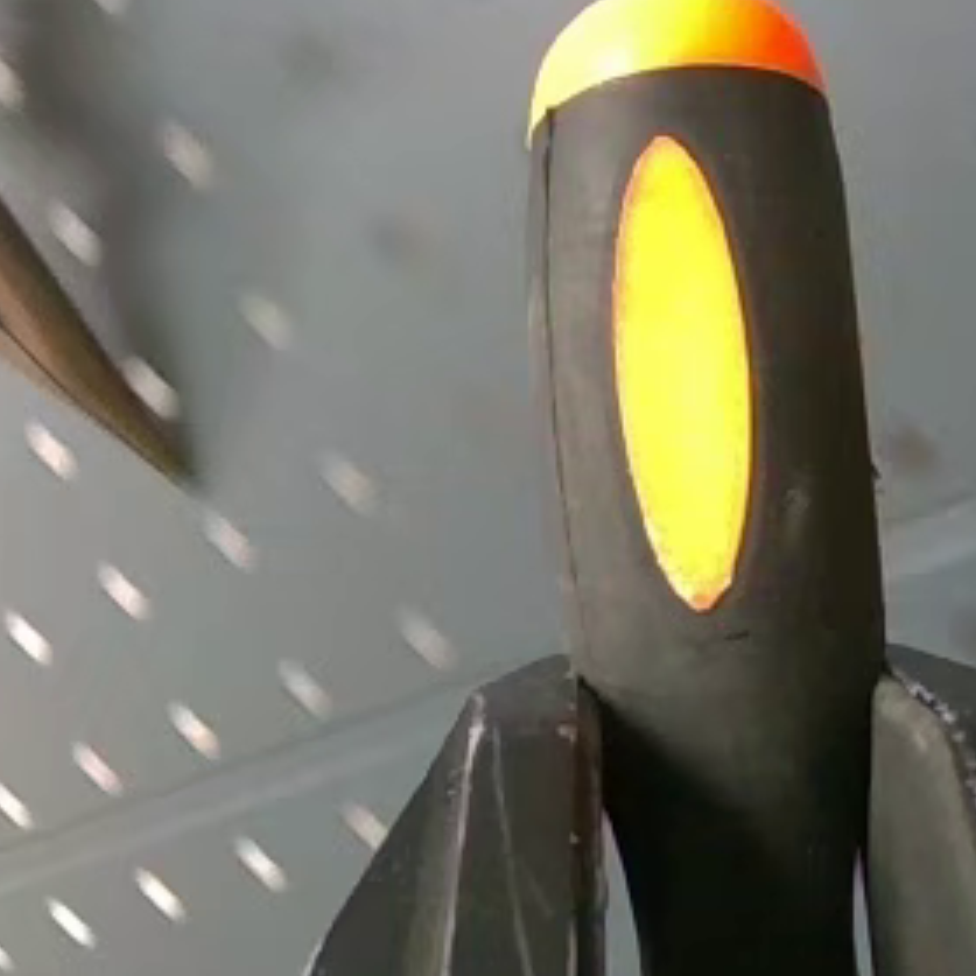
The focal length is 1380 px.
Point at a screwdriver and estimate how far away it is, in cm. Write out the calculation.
Position in the image: (687, 204)
Edge pixels: (577, 671), (883, 638)
Size in the image = √((883 - 577)² + (671 - 638)²) = 308 px
True size ≈ 2.0 cm
Distance = focal length × true size / size in the image = 1380 × 2.0 / 308 = 9.0 cm
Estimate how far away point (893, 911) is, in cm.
8.6
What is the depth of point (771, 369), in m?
0.088
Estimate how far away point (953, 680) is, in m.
0.090
